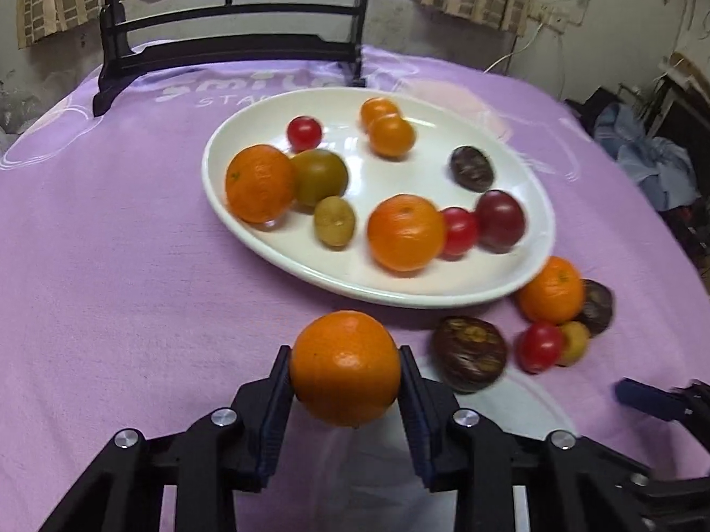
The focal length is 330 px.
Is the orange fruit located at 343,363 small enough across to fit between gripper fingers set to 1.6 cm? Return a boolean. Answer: False
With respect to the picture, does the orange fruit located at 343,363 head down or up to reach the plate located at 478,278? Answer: Up
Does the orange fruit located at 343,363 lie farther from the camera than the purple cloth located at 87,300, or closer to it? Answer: Closer
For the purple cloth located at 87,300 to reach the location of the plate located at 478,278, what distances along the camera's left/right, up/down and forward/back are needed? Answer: 23.6 cm to the right / 1.3 cm up / 3.7 cm forward
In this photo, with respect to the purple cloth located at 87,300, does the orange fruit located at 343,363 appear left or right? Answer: Right
